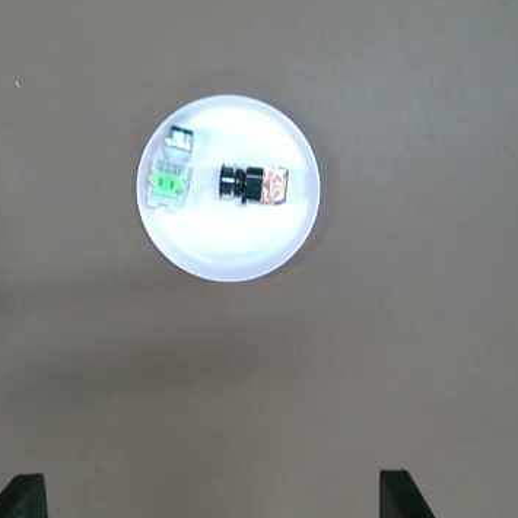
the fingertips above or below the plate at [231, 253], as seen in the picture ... below
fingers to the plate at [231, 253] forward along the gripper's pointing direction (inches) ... 17.1
